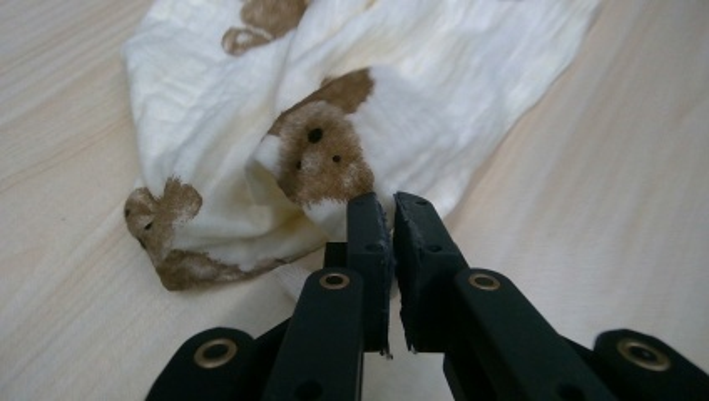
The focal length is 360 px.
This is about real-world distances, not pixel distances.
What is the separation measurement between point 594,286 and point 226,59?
174 mm

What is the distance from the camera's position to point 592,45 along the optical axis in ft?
0.63

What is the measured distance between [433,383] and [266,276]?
6.5 cm

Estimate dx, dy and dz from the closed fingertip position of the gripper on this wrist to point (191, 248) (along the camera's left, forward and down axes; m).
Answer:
(0.063, 0.005, 0.008)

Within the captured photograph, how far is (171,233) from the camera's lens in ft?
0.35

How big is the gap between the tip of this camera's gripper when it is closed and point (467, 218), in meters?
0.05

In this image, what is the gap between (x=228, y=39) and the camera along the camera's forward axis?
16.2cm

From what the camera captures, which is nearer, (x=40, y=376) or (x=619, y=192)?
(x=40, y=376)

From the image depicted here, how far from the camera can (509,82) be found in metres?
0.17

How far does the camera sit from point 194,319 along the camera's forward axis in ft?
0.39

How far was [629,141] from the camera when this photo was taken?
16.8cm

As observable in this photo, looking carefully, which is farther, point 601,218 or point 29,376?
point 601,218

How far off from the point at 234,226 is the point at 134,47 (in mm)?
98

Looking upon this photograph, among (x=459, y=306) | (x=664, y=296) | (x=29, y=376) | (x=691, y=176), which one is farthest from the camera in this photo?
(x=691, y=176)

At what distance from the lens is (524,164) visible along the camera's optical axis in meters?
0.16

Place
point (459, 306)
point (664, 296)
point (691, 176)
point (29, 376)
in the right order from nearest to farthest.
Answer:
point (459, 306), point (29, 376), point (664, 296), point (691, 176)

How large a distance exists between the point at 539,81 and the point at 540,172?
2.04 inches

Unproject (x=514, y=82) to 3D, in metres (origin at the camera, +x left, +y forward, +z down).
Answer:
(-0.076, 0.173, -0.057)

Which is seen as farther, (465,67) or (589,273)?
(465,67)

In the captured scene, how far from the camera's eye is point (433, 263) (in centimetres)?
7.5

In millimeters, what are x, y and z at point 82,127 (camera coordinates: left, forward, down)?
(110, 146, -30)

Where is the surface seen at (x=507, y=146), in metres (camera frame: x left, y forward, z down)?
(-0.068, 0.160, -0.024)

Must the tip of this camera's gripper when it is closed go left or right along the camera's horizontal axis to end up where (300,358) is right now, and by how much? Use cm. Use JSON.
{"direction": "left", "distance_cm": 1.7}

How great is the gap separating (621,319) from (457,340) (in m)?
0.10

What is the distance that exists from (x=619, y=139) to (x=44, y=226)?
0.787ft

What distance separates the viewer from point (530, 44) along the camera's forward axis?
0.602ft

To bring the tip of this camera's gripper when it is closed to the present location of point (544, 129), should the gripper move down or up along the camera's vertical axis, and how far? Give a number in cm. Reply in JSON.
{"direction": "up", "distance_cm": 4.0}
